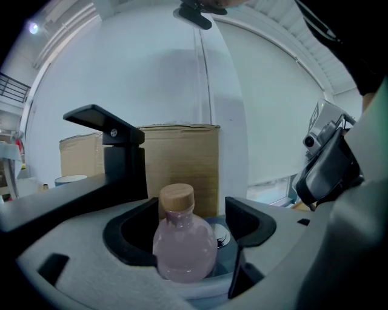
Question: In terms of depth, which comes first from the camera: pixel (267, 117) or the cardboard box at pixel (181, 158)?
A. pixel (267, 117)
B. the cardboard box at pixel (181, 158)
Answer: B

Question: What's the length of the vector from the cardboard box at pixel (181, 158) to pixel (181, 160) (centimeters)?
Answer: 0.4 centimeters

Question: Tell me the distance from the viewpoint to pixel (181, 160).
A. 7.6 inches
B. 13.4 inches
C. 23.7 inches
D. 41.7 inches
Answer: A

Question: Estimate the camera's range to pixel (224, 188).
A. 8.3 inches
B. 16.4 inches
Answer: A

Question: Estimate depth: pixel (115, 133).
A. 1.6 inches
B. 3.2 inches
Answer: B

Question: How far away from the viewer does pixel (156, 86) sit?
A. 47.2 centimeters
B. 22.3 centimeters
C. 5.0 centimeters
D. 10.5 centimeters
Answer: B

